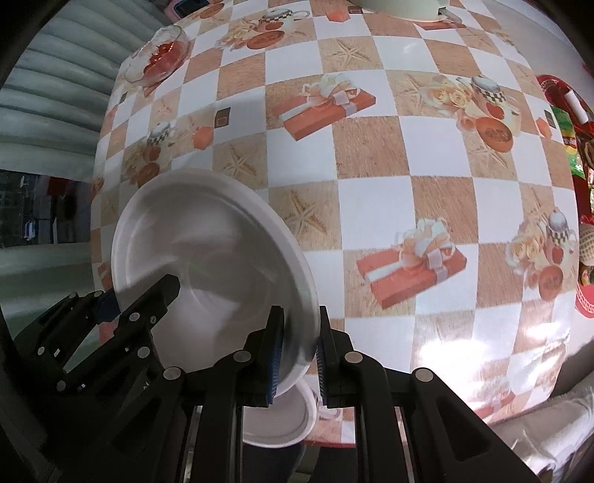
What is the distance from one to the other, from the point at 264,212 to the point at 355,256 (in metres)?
0.133

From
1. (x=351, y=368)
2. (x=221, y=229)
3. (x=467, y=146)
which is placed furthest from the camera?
(x=467, y=146)

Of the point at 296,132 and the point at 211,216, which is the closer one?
the point at 211,216

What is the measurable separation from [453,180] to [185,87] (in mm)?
366

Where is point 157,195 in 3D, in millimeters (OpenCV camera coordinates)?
(-79, -31, 107)

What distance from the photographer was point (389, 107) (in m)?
0.186

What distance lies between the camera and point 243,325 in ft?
0.488

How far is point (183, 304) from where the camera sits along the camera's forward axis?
15.3 cm

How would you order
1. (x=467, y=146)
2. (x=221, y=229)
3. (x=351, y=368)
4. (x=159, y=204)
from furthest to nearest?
(x=467, y=146) > (x=221, y=229) > (x=159, y=204) > (x=351, y=368)

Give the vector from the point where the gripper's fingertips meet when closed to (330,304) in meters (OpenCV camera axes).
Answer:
(0.029, 0.016, 0.086)

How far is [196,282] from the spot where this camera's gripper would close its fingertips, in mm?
79

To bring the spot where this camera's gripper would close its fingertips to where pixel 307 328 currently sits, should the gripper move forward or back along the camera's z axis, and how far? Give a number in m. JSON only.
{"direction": "back", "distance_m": 0.032}

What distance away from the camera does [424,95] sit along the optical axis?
0.174 m

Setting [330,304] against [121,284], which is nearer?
[121,284]

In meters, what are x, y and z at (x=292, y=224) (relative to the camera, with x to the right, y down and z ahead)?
(-0.006, -0.025, 0.218)

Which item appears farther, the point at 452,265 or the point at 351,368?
the point at 452,265

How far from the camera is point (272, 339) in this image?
8.8 cm

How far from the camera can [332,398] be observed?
0.064m

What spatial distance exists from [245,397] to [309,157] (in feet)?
0.671

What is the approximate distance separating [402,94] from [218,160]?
217 mm

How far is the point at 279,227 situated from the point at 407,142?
17.5 centimetres

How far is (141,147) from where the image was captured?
10.39 inches

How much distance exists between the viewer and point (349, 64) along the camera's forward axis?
0.620 ft

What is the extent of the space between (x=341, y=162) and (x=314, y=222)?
0.064 meters

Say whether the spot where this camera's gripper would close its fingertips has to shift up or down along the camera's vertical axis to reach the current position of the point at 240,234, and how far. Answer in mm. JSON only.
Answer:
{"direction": "up", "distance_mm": 46}

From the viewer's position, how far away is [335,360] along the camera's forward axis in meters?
0.077

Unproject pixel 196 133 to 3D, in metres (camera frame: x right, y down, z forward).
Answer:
(-0.127, -0.147, 0.238)
